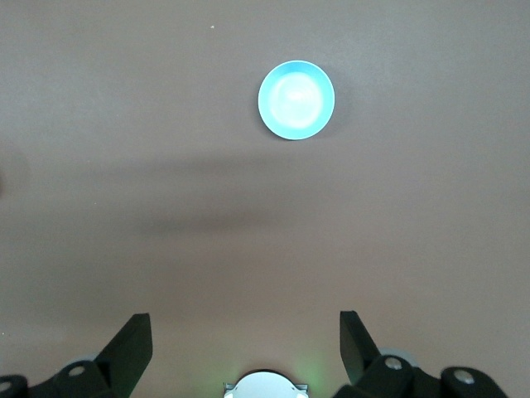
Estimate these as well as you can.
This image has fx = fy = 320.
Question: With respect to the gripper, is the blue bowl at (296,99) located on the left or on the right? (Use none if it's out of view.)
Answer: right

